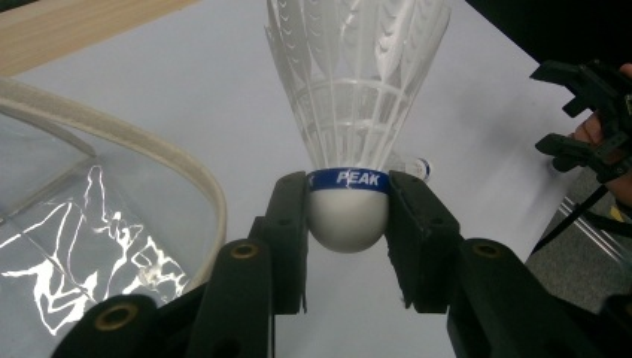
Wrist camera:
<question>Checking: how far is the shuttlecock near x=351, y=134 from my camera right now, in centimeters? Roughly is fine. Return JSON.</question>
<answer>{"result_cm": 9}</answer>
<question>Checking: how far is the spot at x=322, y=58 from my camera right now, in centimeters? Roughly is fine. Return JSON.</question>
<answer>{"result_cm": 9}</answer>
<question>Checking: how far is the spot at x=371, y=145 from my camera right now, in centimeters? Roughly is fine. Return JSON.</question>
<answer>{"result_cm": 9}</answer>
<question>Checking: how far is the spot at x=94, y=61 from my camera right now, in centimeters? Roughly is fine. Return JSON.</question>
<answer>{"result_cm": 34}</answer>
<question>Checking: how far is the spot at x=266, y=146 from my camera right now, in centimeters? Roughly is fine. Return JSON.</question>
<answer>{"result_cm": 35}</answer>
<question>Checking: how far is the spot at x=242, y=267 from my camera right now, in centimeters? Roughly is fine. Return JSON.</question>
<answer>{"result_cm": 6}</answer>
